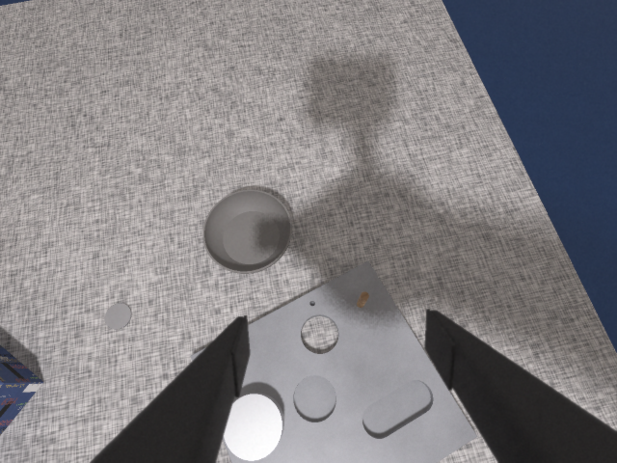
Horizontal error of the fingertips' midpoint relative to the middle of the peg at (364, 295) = 50 mm
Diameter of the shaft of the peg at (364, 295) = 6 mm
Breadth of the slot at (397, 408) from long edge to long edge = 25 mm
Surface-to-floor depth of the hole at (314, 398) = 6 mm
